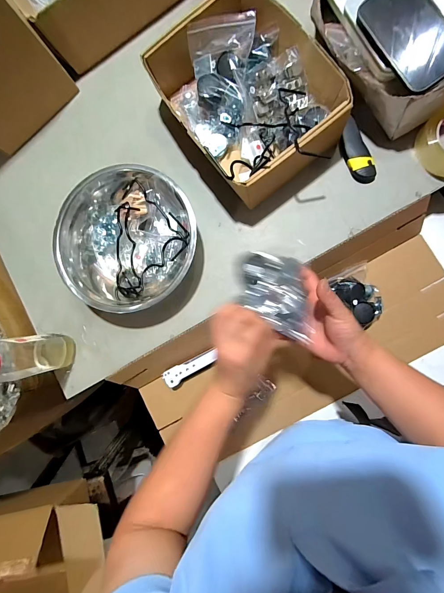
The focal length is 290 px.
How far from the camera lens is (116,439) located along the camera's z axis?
108.9 centimetres

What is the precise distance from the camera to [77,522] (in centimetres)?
81.6

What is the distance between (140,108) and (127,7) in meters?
0.181

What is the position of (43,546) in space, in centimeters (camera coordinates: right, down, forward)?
(-42.9, 60.2, 73.4)

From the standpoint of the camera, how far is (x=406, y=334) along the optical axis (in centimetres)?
57.8

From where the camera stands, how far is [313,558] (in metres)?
0.222

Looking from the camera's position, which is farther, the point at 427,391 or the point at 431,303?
the point at 431,303

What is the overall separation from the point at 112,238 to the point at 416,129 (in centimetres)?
58.3

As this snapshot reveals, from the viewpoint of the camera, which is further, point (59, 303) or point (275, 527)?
point (59, 303)

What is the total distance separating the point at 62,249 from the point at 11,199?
0.187m

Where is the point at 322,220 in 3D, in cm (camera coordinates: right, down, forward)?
(18.5, -14.0, 52.5)

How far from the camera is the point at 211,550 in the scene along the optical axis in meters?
0.253

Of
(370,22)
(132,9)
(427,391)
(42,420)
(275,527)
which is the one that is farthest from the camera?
(42,420)

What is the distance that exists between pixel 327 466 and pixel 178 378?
1.255ft

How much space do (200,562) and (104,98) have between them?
0.742 m

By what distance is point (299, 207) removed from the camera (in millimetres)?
531

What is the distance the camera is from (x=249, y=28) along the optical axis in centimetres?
47.8

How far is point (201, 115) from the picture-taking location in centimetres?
54.0

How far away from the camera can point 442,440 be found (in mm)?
330

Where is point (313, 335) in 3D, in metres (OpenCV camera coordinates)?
(0.130, 0.054, 0.408)

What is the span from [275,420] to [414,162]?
0.565 metres

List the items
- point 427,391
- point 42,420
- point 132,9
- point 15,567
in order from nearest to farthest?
point 427,391 < point 132,9 < point 42,420 < point 15,567
